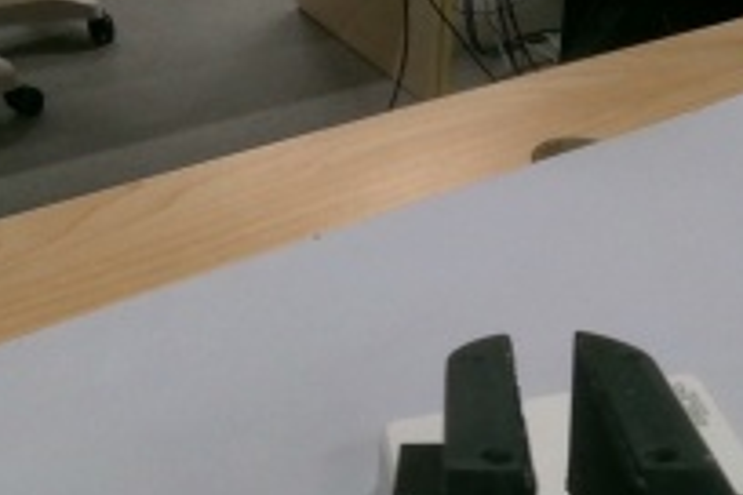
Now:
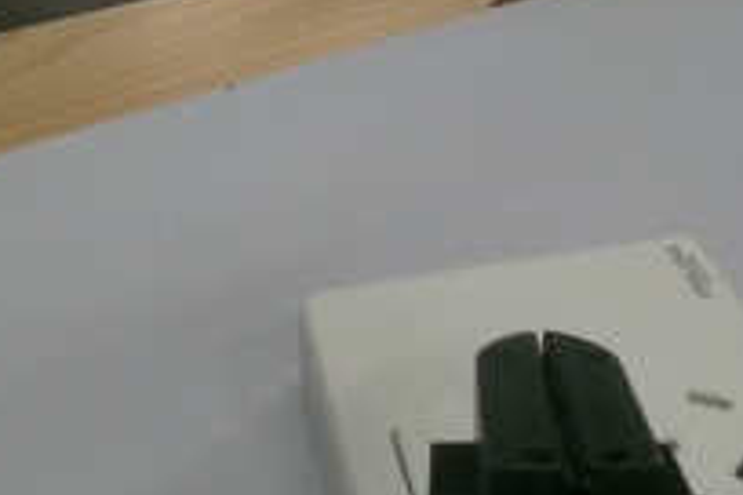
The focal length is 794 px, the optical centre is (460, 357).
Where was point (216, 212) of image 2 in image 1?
[307, 345]
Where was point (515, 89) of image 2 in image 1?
[553, 235]
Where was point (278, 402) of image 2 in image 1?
out of view
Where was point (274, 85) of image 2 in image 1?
[353, 234]
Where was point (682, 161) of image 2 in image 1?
[695, 299]
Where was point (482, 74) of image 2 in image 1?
[525, 222]
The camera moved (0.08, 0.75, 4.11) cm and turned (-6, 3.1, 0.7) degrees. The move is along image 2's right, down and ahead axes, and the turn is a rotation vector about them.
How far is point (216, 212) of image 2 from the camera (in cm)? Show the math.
Match in image 1: (307, 345)
Lens distortion: small
Corrected for the turn = (307, 345) rotated by (6, -3.1, -0.7) degrees = (260, 263)
Shift in y = 263 - 212 = 51 px
Pixels from centre = 263 - 357 = -94 px
Depth = (focal length × move down - pixels from centre × move ahead) / shift = (794 × 0.75 - (-94) × 4.11) / 51 = (595.5 - (-386.34)) / 51 = 981.84 / 51 = 19.3 cm
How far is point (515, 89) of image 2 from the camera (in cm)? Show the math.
Match in image 1: (553, 235)
Lens distortion: small
Corrected for the turn = (553, 235) rotated by (6, -3.1, -0.7) degrees = (509, 148)
Shift in y = 148 - 89 = 59 px
Pixels from centre = 148 - 357 = -209 px
Depth = (focal length × move down - pixels from centre × move ahead) / shift = (794 × 0.75 - (-209) × 4.11) / 59 = (595.5 - (-858.99)) / 59 = 1454.49 / 59 = 24.7 cm
